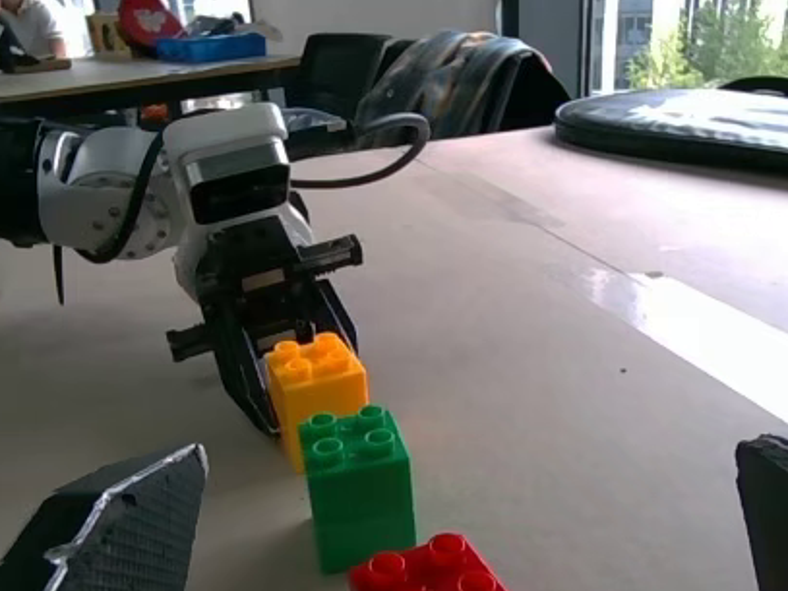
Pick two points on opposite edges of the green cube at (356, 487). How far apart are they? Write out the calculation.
True size ≈ 3.0 cm
Edge pixels: (310, 494), (410, 480)
Size in pixels = √((410 - 310)² + (494 - 480)²) = 101 px
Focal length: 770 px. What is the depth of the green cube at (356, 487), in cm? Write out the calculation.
Depth = focal length · true size / size in pixels = 770 · 3.0 / 101 = 22.9 cm
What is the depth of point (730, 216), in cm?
52.1
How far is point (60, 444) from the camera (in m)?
0.319
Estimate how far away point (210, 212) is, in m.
0.315
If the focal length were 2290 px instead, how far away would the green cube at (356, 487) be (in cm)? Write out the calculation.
Depth = focal length · true size / size in pixels = 2290 · 3.0 / 101 = 68.0 cm
